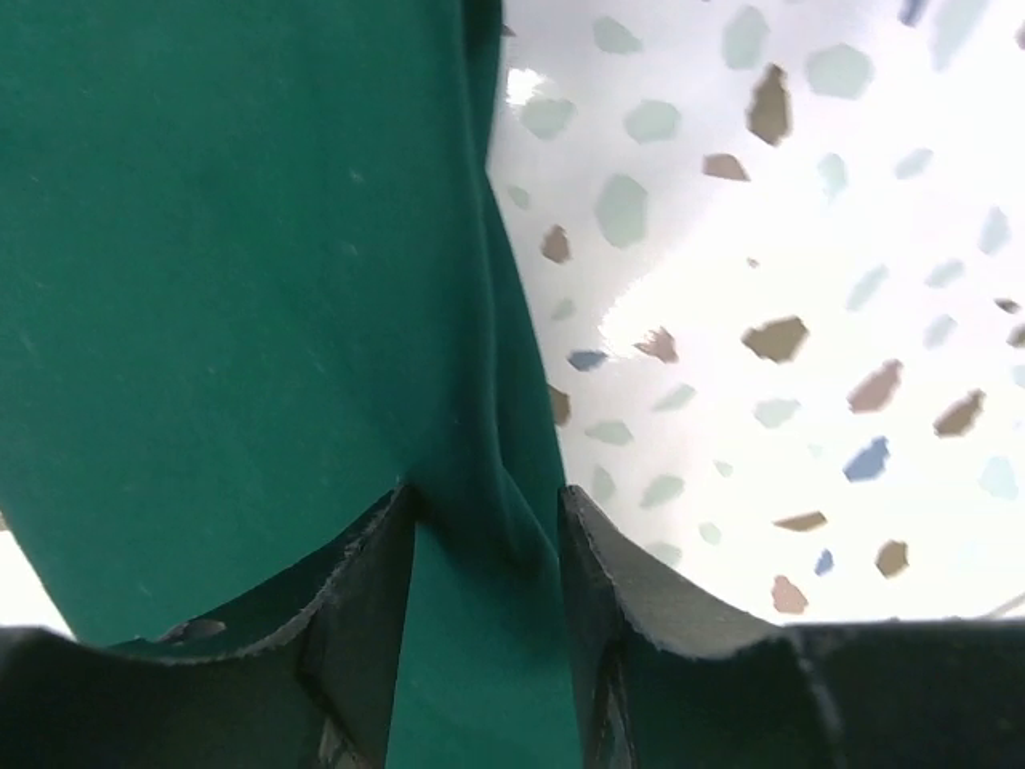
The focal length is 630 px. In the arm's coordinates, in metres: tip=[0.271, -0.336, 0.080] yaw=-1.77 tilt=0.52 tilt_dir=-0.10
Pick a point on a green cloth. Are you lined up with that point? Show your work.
Green cloth: at (265, 321)
Going straight down, the gripper lands at: (499, 439)
Error right in the picture ≈ -0.076 m
Error up in the picture ≈ 0.028 m
Picture right, in the arm's axes = (cos(yaw), sin(yaw)) = (cos(-1.77), sin(-1.77)) = (-0.198, -0.980)
Picture up, in the arm's axes = (-sin(yaw), cos(yaw)) = (0.980, -0.198)
Move = error right · picture right + error up · picture up = -0.076 · (-0.198, -0.980) + 0.028 · (0.980, -0.198) = (0.042, 0.069) m
Goal = tip + move = (0.271, -0.336) + (0.042, 0.069) = (0.313, -0.267) m
Distance to move = √(0.042² + 0.069²) = 0.081 m
Lined up (within 0.02 m)? 0.081 ≥ 0.02, so no
